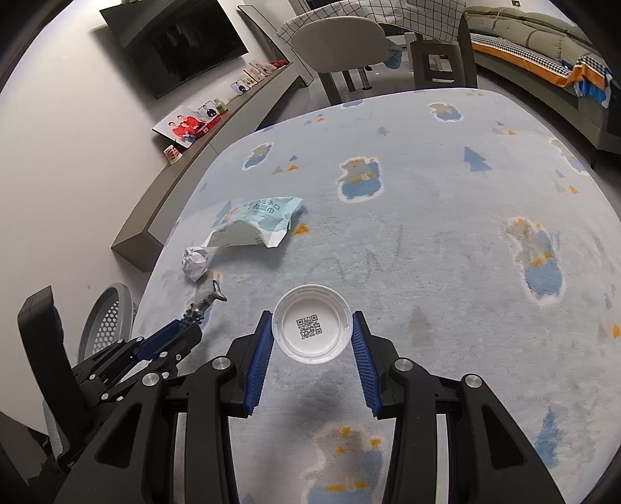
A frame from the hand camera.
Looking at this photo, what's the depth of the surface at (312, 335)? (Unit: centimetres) 12.0 centimetres
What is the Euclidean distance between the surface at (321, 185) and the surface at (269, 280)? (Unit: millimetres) 138 millimetres
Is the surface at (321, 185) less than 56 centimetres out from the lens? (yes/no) yes
